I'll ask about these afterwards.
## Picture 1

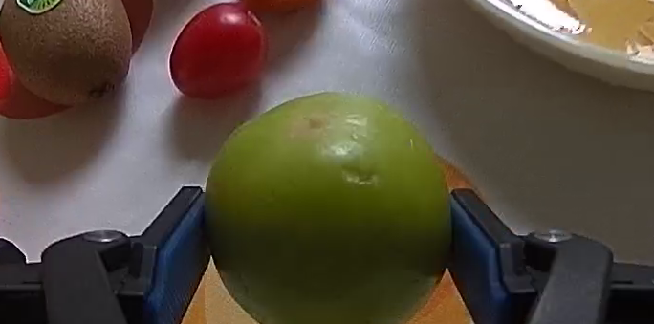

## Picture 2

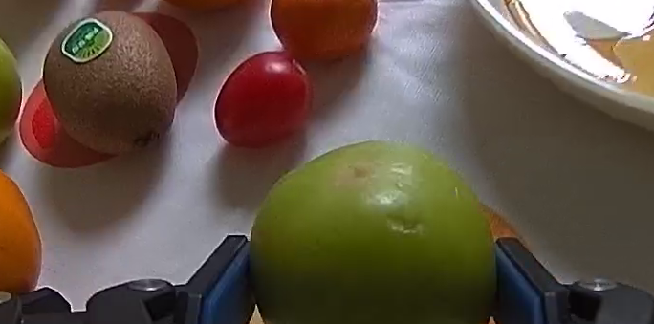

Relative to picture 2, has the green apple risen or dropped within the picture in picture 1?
risen

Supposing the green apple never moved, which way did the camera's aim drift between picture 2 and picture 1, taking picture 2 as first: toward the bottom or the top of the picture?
the bottom

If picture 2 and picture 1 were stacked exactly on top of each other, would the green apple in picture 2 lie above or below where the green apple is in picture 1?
below

